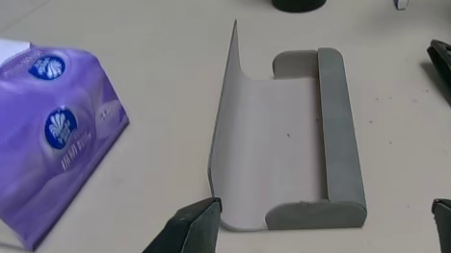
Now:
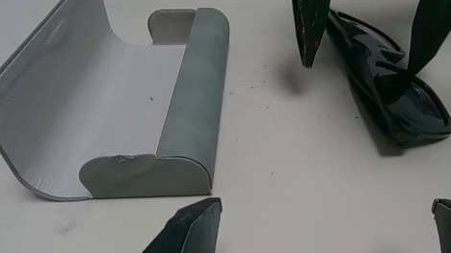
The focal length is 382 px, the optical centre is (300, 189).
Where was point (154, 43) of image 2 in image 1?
[275, 78]
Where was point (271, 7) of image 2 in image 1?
[368, 32]
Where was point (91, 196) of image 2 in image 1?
[266, 228]
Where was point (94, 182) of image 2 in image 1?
[274, 219]
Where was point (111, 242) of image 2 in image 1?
out of view
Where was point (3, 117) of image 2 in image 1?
[215, 175]
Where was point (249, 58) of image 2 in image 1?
[362, 90]
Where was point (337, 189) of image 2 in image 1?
out of view
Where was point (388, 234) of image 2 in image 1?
out of view
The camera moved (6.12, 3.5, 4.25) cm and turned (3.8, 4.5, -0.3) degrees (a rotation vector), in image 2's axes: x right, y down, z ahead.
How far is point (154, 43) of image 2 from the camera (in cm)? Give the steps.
Same point in image 1: (275, 78)
Lens distortion: small
With the camera's turn undone = (275, 78) rotated by (-3.8, -4.5, 0.3) degrees = (246, 104)
Disparity in x = 246 − 154 = 92 px
Pixels from centre = 246 − 300 = -54 px
Depth = (focal length × move right − pixels from centre × move ahead) / disparity = (382 × 6.12 − (-54) × 4.25) / 92 = (2337.84 − (-229.5)) / 92 = 2567.34 / 92 = 27.9 cm
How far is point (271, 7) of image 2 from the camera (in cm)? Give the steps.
Same point in image 1: (368, 32)
Lens distortion: small
With the camera's turn undone = (368, 32) rotated by (-3.8, -4.5, 0.3) degrees = (337, 63)
Disparity in x = 337 − 271 = 66 px
Pixels from centre = 337 − 300 = 37 px
Depth = (focal length × move right − pixels from centre × move ahead) / disparity = (382 × 6.12 − 37 × 4.25) / 66 = (2337.84 − 157.25) / 66 = 2180.59 / 66 = 33.0 cm
